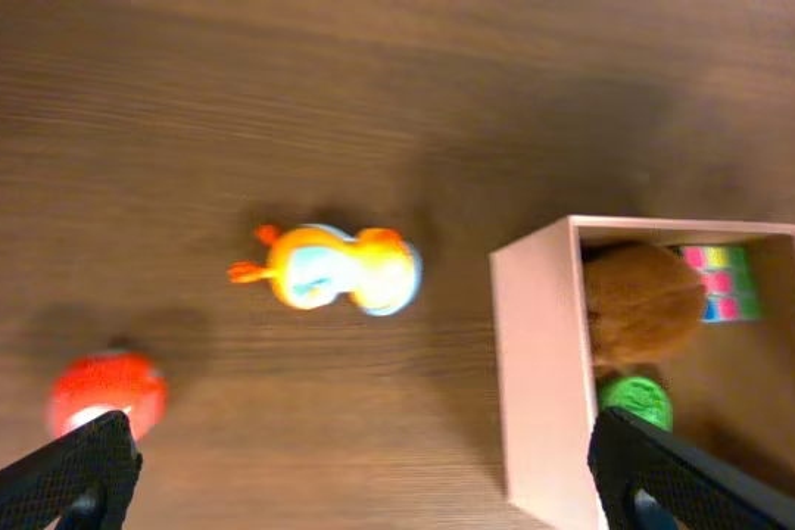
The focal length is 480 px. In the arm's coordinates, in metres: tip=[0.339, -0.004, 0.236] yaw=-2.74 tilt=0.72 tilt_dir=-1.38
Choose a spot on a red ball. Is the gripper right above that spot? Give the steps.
Red ball: at (112, 382)
Where the gripper would land: (301, 397)
Gap right in the image ≈ -0.107 m
Gap up in the image ≈ 0.009 m
Image right, in the arm's axes = (cos(yaw), sin(yaw)) = (cos(-2.74), sin(-2.74)) = (-0.920, -0.391)
Image up, in the arm's axes = (-sin(yaw), cos(yaw)) = (0.391, -0.920)
Move = gap right · image right + gap up · image up = -0.107 · (-0.920, -0.391) + 0.009 · (0.391, -0.920) = (0.102, 0.034) m
New position = tip + move = (0.339, -0.004) + (0.102, 0.034) = (0.441, 0.030) m
Distance to move = √(0.102² + 0.034²) = 0.108 m
Lined up (within 0.02 m)? 0.108 ≥ 0.02, so no
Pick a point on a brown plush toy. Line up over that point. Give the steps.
Brown plush toy: at (647, 293)
Where the gripper would land: (301, 397)
Gap right in the image ≈ 0.211 m
Gap up in the image ≈ 0.067 m
Image right, in the arm's axes = (cos(yaw), sin(yaw)) = (cos(-2.74), sin(-2.74)) = (-0.920, -0.391)
Image up, in the arm's axes = (-sin(yaw), cos(yaw)) = (0.391, -0.920)
Move = gap right · image right + gap up · image up = 0.211 · (-0.920, -0.391) + 0.067 · (0.391, -0.920) = (-0.168, -0.144) m
New position = tip + move = (0.339, -0.004) + (-0.168, -0.144) = (0.171, -0.148) m
Distance to move = √((-0.168)² + (-0.144)²) = 0.221 m
Lined up before moving (within 0.02 m)? 0.221 ≥ 0.02, so no
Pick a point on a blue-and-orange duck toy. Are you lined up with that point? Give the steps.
Blue-and-orange duck toy: at (326, 264)
Where the gripper would land: (301, 397)
Gap right in the image ≈ 0.009 m
Gap up in the image ≈ 0.083 m
Image right, in the arm's axes = (cos(yaw), sin(yaw)) = (cos(-2.74), sin(-2.74)) = (-0.920, -0.391)
Image up, in the arm's axes = (-sin(yaw), cos(yaw)) = (0.391, -0.920)
Move = gap right · image right + gap up · image up = 0.009 · (-0.920, -0.391) + 0.083 · (0.391, -0.920) = (0.024, -0.080) m
New position = tip + move = (0.339, -0.004) + (0.024, -0.080) = (0.363, -0.084) m
Distance to move = √(0.024² + (-0.080)²) = 0.084 m
Lined up (within 0.02 m)? 0.084 ≥ 0.02, so no
